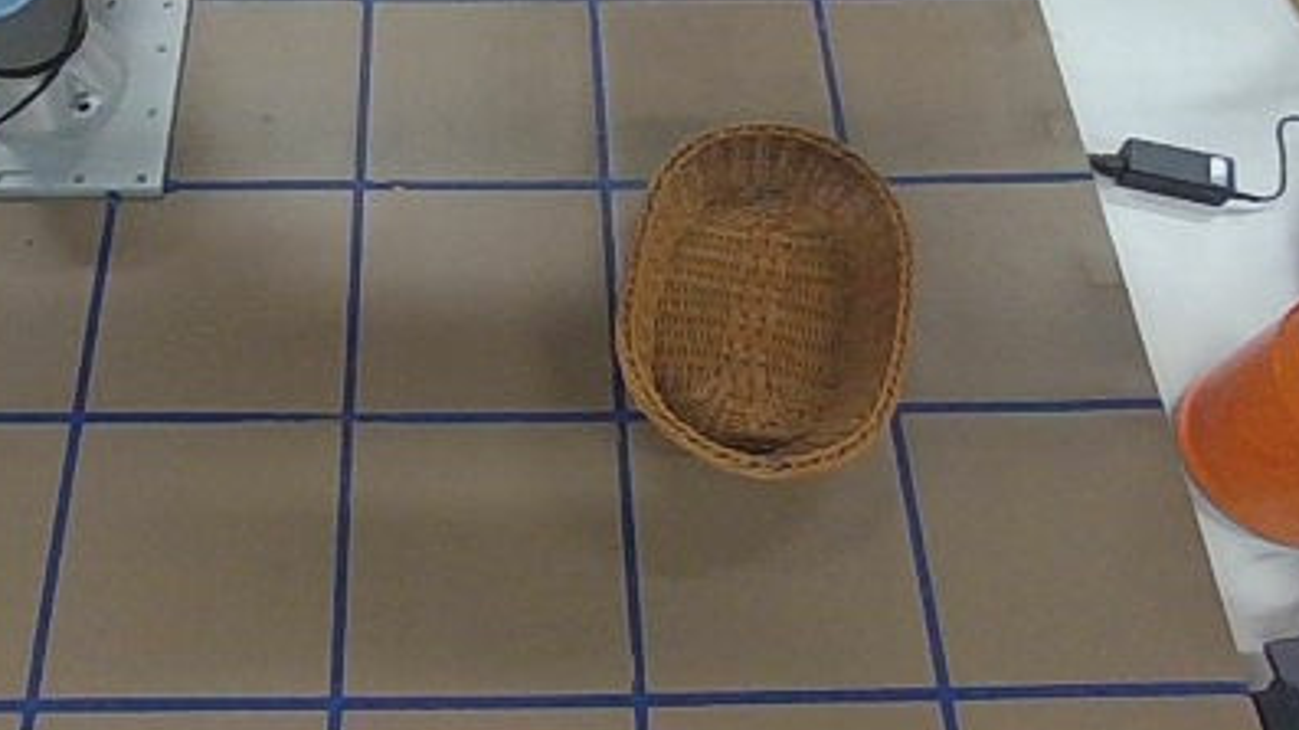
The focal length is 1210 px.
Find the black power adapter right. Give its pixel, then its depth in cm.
(1146, 165), 125.6 cm
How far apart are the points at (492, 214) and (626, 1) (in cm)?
30.4
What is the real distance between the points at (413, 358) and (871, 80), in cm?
55.9
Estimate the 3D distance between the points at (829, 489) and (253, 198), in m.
0.595
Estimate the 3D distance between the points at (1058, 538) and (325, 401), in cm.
63.0
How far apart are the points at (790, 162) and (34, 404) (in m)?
0.724
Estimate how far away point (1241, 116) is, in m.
1.309
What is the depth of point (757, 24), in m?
1.278
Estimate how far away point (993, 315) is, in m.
1.108
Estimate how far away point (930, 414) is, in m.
1.060
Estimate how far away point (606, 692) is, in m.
0.950
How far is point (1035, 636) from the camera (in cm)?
96.5
